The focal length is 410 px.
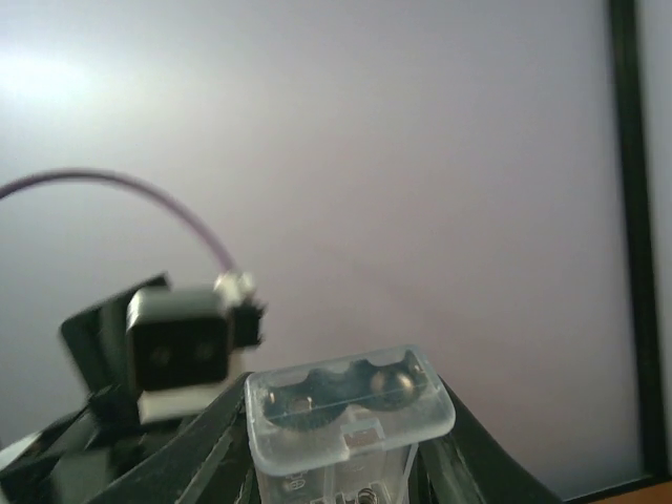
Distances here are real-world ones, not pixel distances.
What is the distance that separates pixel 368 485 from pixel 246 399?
33 millimetres

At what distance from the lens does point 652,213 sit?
2.061ft

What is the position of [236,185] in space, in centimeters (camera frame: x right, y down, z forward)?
(-13.6, -8.9, 56.7)

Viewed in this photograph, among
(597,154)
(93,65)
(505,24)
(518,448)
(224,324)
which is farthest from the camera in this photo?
(518,448)

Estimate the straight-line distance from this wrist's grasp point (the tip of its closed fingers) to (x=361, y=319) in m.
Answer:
0.532

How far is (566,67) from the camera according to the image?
0.606 metres

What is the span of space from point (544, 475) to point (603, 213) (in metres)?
0.457

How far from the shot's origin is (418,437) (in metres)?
0.069

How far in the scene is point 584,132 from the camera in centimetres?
62.5

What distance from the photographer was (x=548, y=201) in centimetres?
63.4

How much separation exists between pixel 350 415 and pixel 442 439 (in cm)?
1.6

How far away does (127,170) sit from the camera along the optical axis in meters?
0.546

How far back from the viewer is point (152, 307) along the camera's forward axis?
0.174m

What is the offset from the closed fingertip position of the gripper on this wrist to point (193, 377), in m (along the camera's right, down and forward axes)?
(-0.066, 0.025, 0.089)

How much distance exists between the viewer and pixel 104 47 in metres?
0.522

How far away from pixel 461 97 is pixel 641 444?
2.252 ft

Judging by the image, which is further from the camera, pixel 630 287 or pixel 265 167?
pixel 630 287

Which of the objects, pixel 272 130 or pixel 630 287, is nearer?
pixel 272 130

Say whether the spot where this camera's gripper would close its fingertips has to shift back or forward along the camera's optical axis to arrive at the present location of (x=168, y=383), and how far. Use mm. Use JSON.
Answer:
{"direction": "forward", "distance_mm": 87}

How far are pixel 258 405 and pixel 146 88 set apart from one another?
1.872 feet

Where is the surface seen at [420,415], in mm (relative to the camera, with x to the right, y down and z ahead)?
(15, 29, 71)

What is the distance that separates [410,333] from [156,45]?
1.761 feet

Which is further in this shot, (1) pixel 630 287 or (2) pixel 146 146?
(1) pixel 630 287

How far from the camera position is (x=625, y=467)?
2.380 ft

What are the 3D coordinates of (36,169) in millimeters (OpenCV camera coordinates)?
(-392, -105, 532)

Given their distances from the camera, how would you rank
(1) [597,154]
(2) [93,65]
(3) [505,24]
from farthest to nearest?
(1) [597,154] → (3) [505,24] → (2) [93,65]

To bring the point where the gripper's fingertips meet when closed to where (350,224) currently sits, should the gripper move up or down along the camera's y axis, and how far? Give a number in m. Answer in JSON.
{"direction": "up", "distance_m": 0.070}
